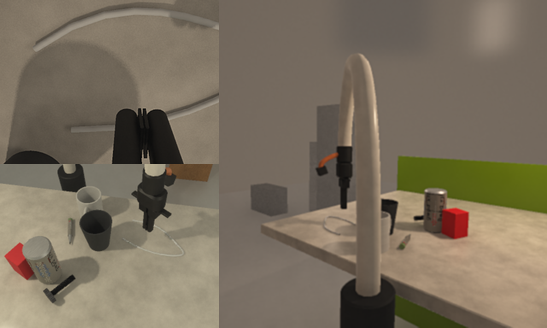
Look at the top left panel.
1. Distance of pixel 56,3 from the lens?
about 6.1 inches
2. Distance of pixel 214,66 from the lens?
about 6.2 inches
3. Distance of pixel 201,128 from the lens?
about 7.0 inches
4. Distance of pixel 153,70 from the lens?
about 6.4 inches
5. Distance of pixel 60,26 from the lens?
about 6.3 inches
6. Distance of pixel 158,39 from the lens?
about 6.1 inches
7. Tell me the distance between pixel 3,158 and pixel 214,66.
about 7.9 inches
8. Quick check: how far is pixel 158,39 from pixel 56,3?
about 3.0 inches
